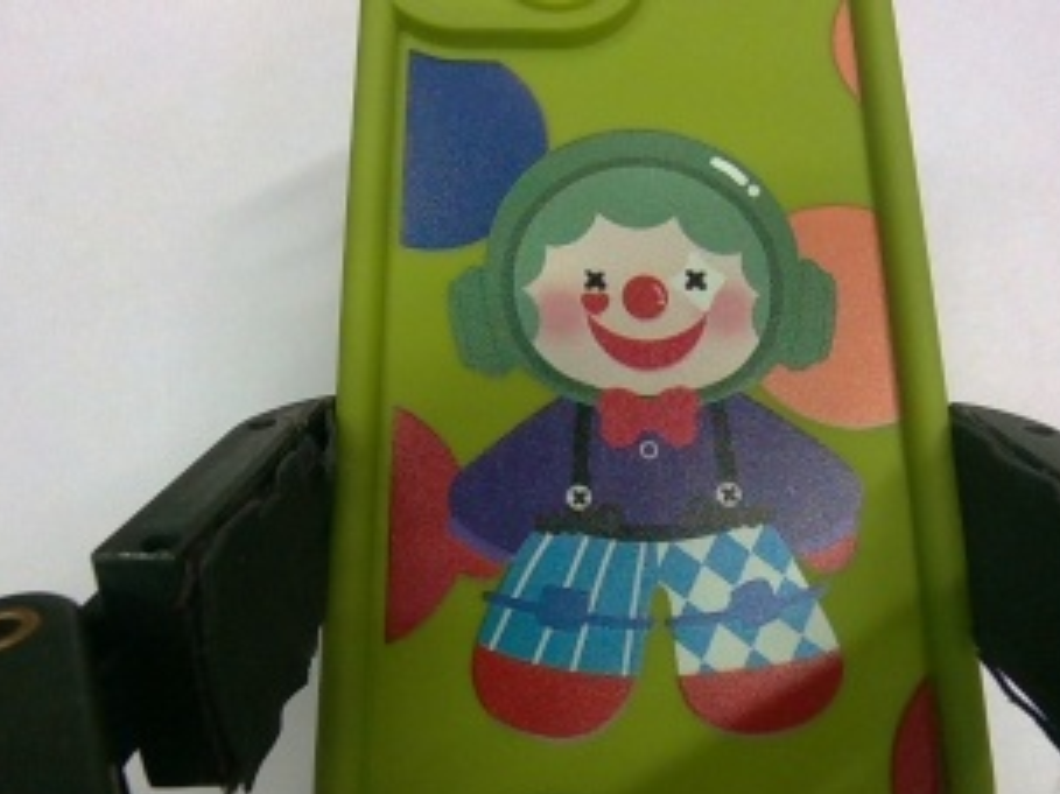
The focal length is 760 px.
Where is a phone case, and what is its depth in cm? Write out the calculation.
Position in the image: (652, 648)
Opposite edges: (341, 419), (946, 419)
Size in pixels = 946 - 341 = 605 px
Real size ≈ 6.8 cm
Depth = focal length * real size / size in pixels = 760 * 6.8 / 605 = 8.5 cm
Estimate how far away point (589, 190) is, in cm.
9.3
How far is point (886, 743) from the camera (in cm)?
8.0
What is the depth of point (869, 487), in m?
0.085
